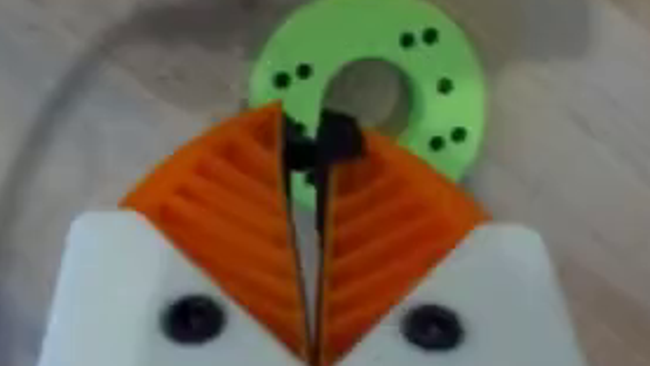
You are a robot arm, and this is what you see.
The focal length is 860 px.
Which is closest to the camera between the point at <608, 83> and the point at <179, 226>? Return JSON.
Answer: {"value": "point at <179, 226>"}
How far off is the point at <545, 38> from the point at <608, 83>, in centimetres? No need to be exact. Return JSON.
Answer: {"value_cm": 3}
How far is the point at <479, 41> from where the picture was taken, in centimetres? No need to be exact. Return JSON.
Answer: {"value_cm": 33}
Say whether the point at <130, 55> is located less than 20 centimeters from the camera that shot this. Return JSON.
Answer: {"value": false}
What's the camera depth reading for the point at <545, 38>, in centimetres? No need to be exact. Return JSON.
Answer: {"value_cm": 33}
